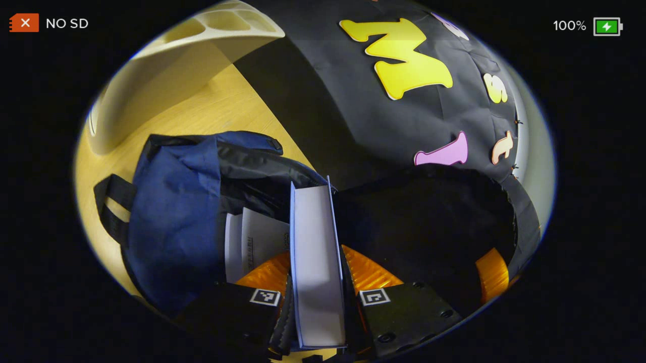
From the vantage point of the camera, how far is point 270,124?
39.9 cm

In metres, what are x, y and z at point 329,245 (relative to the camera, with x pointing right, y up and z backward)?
(0.006, -0.055, -0.118)

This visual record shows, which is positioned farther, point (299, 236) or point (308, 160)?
point (308, 160)

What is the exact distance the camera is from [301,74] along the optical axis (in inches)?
12.95

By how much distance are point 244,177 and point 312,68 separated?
375mm

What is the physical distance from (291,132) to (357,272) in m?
0.469

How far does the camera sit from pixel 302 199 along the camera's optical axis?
0.147 meters

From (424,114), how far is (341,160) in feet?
1.102

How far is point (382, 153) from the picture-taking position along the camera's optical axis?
488 millimetres

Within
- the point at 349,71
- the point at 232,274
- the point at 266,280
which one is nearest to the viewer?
the point at 266,280

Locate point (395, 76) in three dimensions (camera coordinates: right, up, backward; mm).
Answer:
(209, 348, -319)

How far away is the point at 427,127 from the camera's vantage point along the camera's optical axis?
40.5 centimetres

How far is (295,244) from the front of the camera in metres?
0.120

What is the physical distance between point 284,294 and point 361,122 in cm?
46.9

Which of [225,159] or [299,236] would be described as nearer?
[299,236]

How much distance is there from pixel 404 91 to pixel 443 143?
0.253m

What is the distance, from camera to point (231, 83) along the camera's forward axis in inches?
10.35

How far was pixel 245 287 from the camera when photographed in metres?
0.065

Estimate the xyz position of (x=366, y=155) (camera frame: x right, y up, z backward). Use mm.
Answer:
(146, 107, -501)

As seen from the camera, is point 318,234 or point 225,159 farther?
point 225,159

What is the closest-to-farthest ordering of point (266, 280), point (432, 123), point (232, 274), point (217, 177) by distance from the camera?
point (266, 280) → point (232, 274) → point (217, 177) → point (432, 123)

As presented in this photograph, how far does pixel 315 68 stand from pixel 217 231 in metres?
0.456

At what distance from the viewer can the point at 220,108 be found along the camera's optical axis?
0.226 m
